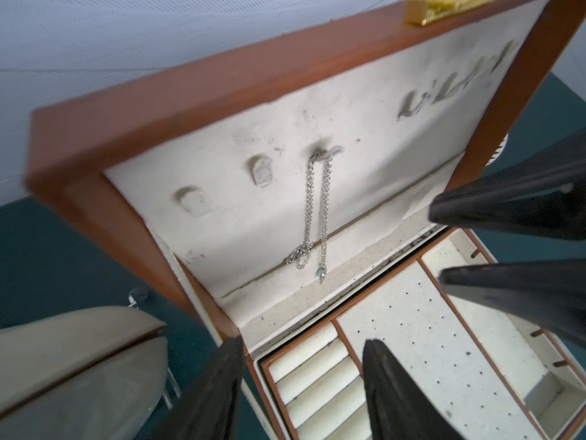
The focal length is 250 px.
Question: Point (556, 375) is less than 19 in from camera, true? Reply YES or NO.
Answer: YES.

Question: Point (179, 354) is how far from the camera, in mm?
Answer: 229

